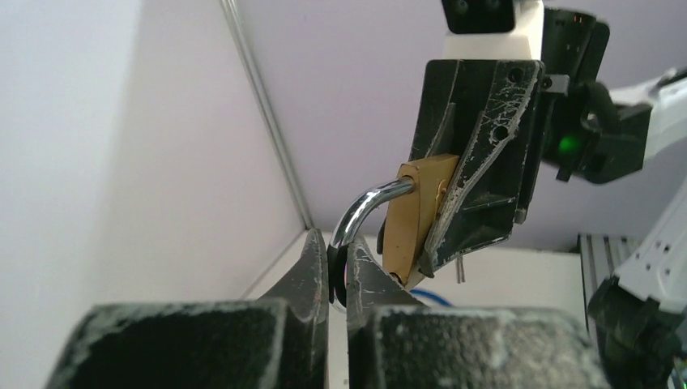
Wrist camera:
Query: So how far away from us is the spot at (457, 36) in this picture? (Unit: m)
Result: around 0.202 m
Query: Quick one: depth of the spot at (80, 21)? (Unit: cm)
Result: around 56.8 cm
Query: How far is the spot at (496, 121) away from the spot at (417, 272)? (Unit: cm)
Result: around 8.4 cm
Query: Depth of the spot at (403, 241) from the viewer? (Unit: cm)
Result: around 16.0 cm
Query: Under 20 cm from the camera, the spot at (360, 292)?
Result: yes
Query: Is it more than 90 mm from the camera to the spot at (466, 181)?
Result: yes
